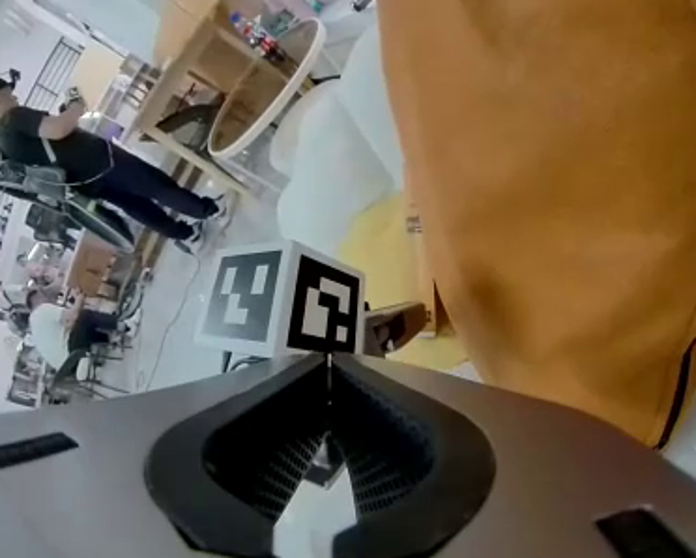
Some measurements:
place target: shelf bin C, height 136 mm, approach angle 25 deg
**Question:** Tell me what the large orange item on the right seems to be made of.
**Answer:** It seems to be made of fabric.

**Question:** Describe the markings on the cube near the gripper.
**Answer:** Its visible faces have black-and-white square marker patterns, like fiducial tags.

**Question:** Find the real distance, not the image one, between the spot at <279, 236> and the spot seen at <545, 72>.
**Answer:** Roughly 122.2 cm.

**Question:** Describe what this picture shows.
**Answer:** A tilted view from a gripper shows its jaws and a cube in front, a large hanging orange item on the right, and a cluttered room with tables, chairs and people in the background.

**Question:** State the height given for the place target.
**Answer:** The height given for the place target is 136 mm.

